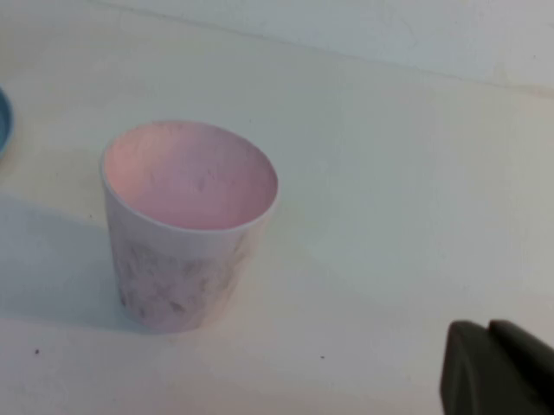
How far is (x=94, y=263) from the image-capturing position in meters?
0.28

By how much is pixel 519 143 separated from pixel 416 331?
27.1cm

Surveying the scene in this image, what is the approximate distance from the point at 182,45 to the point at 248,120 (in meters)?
0.11

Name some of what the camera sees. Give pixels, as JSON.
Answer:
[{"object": "pink cup", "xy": [186, 225]}]

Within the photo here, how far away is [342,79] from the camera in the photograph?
1.620ft

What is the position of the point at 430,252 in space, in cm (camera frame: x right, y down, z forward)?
(10.4, 2.2, 35.4)

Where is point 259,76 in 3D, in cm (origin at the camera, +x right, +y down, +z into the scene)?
(-1.4, -12.5, 46.0)

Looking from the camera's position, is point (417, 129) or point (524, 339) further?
point (417, 129)

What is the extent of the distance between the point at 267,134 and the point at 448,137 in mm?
171

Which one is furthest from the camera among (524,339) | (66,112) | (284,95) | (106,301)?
(284,95)

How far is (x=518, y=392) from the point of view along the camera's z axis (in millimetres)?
85

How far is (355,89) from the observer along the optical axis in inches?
19.15

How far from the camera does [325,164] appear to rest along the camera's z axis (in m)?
0.39

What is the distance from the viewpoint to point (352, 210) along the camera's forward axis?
0.36 meters

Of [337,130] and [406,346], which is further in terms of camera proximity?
[337,130]

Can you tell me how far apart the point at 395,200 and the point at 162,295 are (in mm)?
203

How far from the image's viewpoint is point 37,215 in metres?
0.29

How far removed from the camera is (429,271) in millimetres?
341
